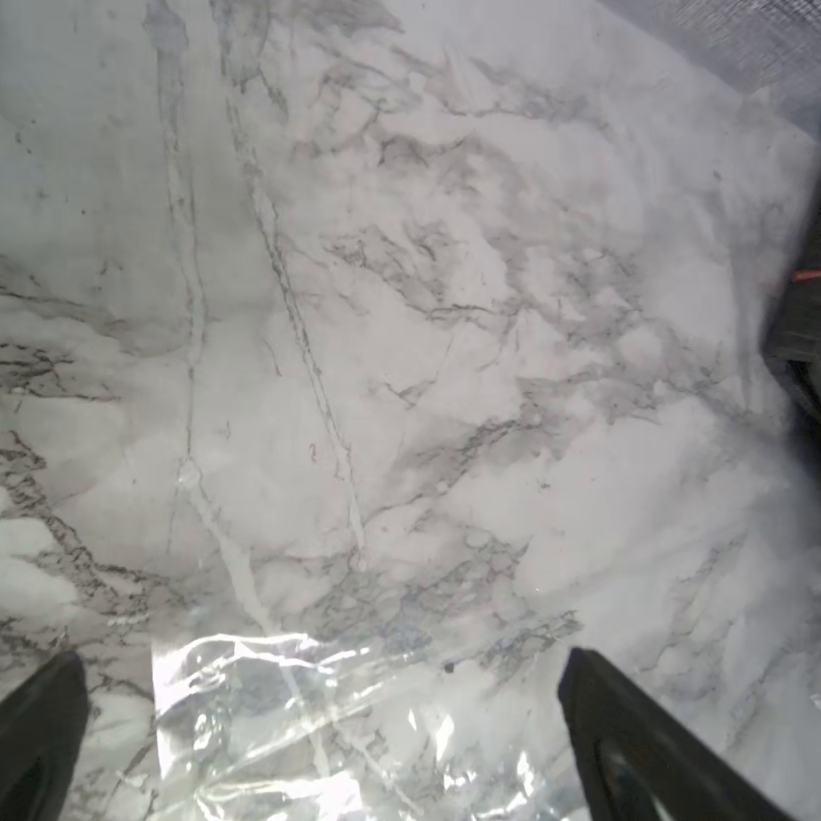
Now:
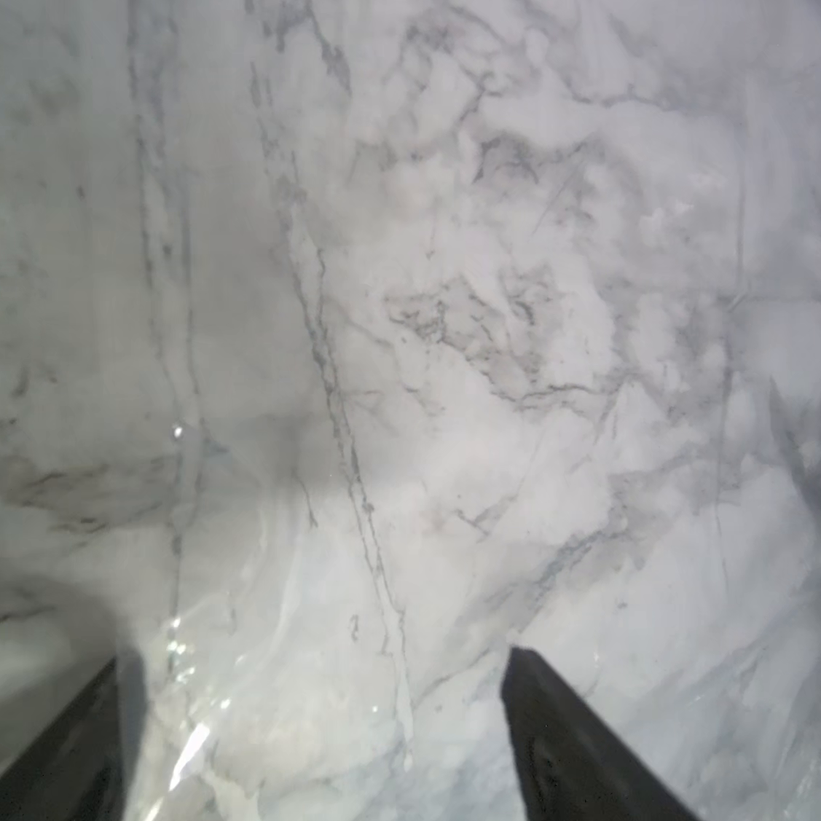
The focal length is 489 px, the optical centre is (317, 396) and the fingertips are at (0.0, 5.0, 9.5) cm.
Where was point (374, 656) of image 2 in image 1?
[329, 476]
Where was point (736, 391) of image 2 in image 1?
[637, 327]
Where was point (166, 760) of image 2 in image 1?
[187, 511]
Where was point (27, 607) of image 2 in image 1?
[106, 395]
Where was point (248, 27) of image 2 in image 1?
[223, 81]
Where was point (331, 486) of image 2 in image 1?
[290, 352]
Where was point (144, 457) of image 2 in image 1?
[171, 317]
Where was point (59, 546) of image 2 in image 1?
[123, 362]
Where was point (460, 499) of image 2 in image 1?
[387, 376]
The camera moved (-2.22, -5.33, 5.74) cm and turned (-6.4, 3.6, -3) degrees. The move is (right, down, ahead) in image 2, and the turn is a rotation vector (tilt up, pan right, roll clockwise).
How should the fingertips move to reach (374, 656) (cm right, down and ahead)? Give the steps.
Match in image 1: (329, 476)
Lens distortion: small
With the camera's turn undone = (329, 476) rotated by (6.4, -3.6, 3) degrees = (296, 420)
Shift in y = 420 - 656 = -236 px
Pixels from centre = 420 - 396 = 24 px
Depth = (focal length · move down - pixels from centre · move ahead) / shift = (489 · (-5.33) - 24 · 5.74) / (-236) = (-2606.37 - 137.76) / (-236) = -2744.13 / (-236) = 11.6 cm
Right of the camera ≈ 1.3 cm
Down from the camera ≈ 5.8 cm
From the fingertips = (right, down, depth) - fingertips = (1.3, 5.8, 11.6) - (0.0, 5.0, 9.5) = (1.3, 0.8, 2.1) cm
If I closed now, would that point be between the fingertips? no
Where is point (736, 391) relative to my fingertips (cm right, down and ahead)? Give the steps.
Match in image 1: (637, 327)
Lens distortion: small
With the camera's turn undone = (637, 327) rotated by (6.4, -3.6, 3) degrees = (605, 290)
Shift in x = 605 - 736 = -131 px
Pixels from centre = 605 - 317 = 288 px
Depth = (focal length · move right - pixels from centre · move ahead) / shift = (489 · (-2.22) - 288 · 5.74) / (-131) = (-1085.58 - 1653.12) / (-131) = -2738.7 / (-131) = 20.9 cm
Right of the camera = (x - centre x) · depth / focal length = (736 - 317) · 20.9 / 489 = 17.9 cm
Down from the camera = (y - centre y) · depth / focal length = (391 - 396) · 20.9 / 489 = -0.2 cm
From the fingertips = (right, down, depth) - fingertips = (17.9, -0.2, 20.9) - (0.0, 5.0, 9.5) = (17.9, -5.2, 11.4) cm
If I closed now, would that point be between the fingertips? no
